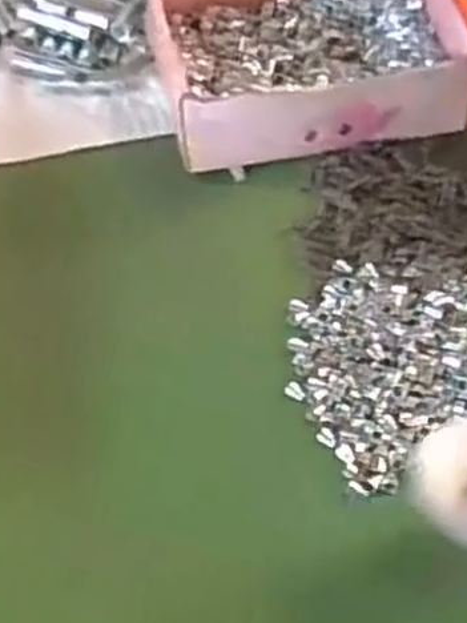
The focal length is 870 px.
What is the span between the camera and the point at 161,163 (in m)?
0.55

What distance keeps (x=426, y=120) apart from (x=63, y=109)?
8.79 inches

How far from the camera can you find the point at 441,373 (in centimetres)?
42.9

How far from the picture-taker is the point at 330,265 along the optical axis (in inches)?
19.04

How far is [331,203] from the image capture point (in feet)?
1.66

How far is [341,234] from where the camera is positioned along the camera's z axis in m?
0.49

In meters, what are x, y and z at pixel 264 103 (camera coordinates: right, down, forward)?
(0.019, -0.114, 0.507)

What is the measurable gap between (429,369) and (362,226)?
0.10 m

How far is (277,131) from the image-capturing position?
52.0cm

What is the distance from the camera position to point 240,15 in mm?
593

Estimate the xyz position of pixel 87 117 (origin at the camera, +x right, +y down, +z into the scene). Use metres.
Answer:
(-0.087, -0.116, 0.573)

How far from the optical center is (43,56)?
606 millimetres

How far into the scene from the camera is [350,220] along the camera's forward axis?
1.627 ft

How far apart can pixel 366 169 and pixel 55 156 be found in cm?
18.4

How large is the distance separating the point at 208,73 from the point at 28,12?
0.14 meters

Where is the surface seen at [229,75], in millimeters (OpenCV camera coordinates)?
(0, -143, 567)
